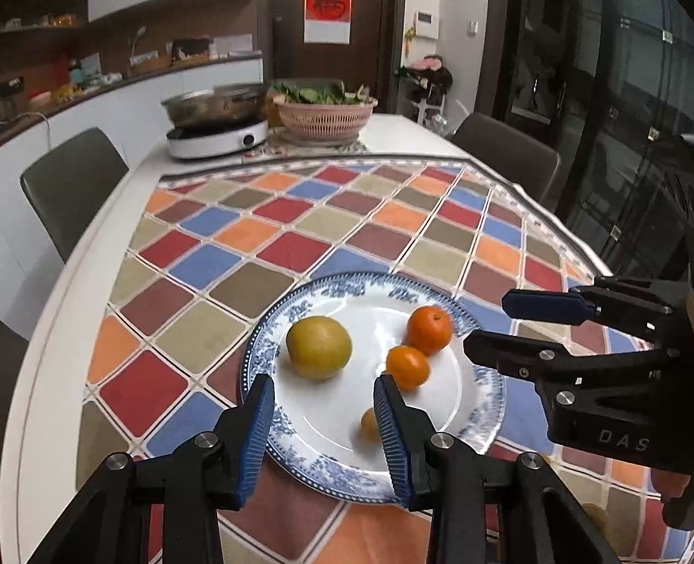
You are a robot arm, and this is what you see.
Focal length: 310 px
Does point x=166, y=169 lie farther from the camera than point x=149, y=478?
(a) No
(b) Yes
Answer: (b) Yes
Is it point x=467, y=364 or point x=96, y=222 that's farther from the camera?
(a) point x=467, y=364
(b) point x=96, y=222
Answer: (b) point x=96, y=222
what is distance between point x=96, y=222 and point x=149, y=478
(a) 27.3 centimeters
(b) 54.4 centimeters
(c) 76.8 centimeters
(d) 38.5 centimeters
Answer: (b) 54.4 centimeters
